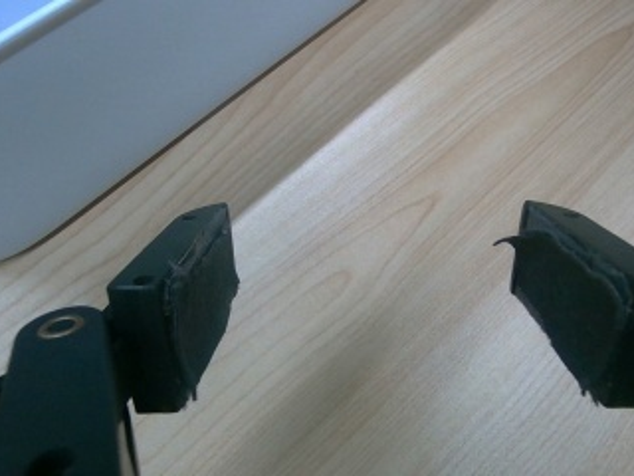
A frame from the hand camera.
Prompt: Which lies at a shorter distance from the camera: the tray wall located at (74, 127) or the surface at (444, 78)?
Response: The tray wall located at (74, 127)

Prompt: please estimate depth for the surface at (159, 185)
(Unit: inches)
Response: ~7.2 in

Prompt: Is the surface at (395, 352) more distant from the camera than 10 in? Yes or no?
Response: No

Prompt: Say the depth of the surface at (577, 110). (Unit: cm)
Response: ~18.9 cm

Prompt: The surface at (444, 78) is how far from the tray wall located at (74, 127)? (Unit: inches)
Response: ~6.0 in

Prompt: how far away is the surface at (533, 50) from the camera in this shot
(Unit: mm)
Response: ~201 mm

